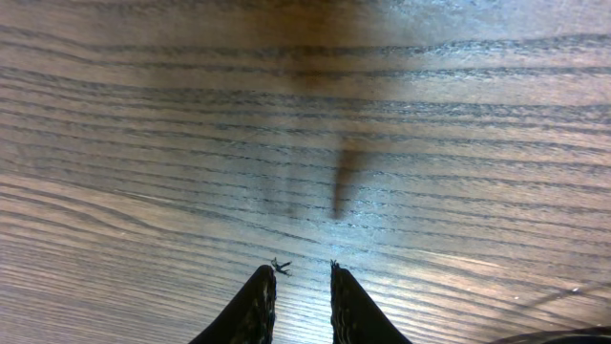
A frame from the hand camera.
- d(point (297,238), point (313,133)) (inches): 1.7
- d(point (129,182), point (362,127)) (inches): 3.2
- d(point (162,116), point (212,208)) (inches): 1.4
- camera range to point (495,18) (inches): 2.8
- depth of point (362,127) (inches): 3.5
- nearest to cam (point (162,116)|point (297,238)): point (162,116)
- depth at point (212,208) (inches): 4.3
